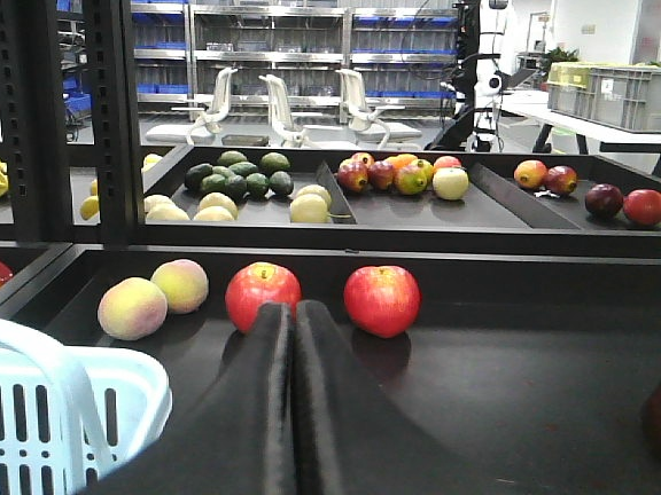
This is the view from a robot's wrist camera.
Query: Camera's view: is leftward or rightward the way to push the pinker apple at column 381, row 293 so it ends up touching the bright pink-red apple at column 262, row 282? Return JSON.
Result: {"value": "leftward"}
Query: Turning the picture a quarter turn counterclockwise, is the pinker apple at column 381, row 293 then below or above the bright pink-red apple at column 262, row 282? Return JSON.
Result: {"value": "above"}
